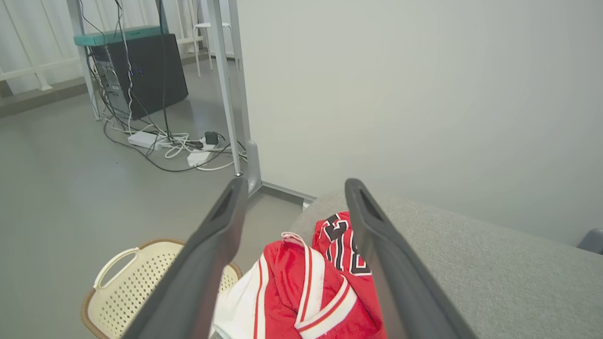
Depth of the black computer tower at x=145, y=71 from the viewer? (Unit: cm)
161.0
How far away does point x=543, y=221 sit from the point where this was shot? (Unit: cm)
58.1
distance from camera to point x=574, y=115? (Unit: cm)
46.0
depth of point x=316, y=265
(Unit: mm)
287
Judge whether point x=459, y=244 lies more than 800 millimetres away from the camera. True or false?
false
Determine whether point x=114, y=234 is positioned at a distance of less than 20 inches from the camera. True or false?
false
